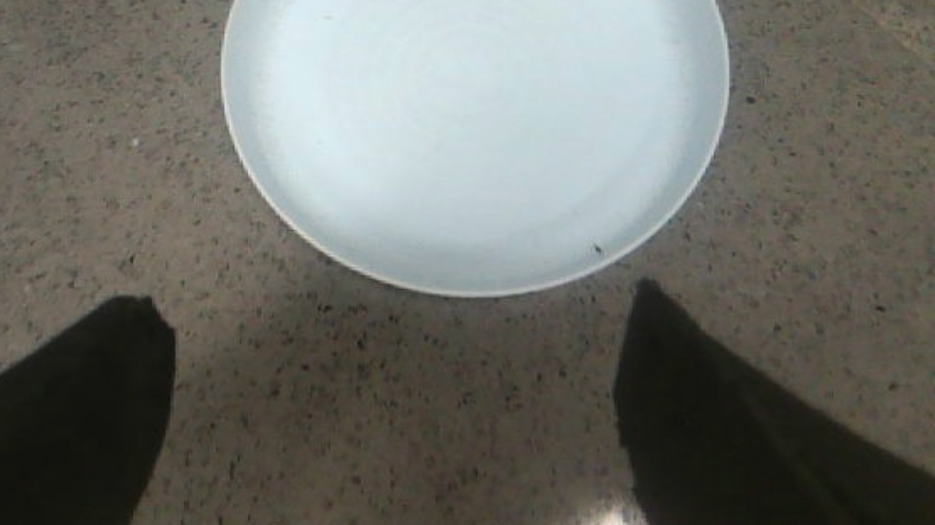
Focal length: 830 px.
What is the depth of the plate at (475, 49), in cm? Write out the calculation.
Actual size ≈ 18.3 cm
Opposite edges: (221, 72), (728, 72)
Size in pixels = 728 - 221 = 507 px
Depth = focal length * actual size / size in pixels = 830 * 18.3 / 507 = 30.0 cm
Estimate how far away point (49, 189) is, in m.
0.313
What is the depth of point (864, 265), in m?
0.288
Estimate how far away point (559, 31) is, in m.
0.323
